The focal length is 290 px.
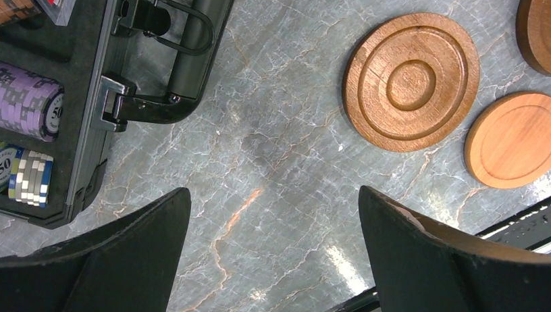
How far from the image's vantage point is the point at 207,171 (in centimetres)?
25.9

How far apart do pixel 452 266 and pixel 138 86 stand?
23.5cm

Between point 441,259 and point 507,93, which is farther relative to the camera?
point 507,93

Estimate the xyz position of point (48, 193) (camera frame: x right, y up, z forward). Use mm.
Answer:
(-159, -26, 204)

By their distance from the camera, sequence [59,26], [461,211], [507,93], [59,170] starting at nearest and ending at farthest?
[59,26] → [59,170] → [507,93] → [461,211]

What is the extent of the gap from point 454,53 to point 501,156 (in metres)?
0.110

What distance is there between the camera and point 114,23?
0.170m

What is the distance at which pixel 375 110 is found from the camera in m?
0.239

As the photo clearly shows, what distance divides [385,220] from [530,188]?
0.881 ft

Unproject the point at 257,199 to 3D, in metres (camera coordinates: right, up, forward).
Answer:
(-0.017, -0.040, 0.271)

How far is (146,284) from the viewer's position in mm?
98

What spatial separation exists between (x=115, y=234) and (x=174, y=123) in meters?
0.169

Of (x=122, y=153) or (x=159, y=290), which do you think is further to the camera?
(x=122, y=153)

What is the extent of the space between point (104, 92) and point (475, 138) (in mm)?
292

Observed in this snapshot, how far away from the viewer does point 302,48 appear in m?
0.228

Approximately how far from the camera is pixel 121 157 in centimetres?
25.1

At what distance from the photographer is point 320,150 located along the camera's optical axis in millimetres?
258

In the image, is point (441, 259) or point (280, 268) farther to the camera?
point (280, 268)

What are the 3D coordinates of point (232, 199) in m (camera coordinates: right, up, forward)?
(-0.040, -0.040, 0.270)

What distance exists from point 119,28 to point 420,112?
228mm

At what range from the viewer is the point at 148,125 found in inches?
9.55

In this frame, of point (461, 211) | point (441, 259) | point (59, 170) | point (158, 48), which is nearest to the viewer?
point (441, 259)

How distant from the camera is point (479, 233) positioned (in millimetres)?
298
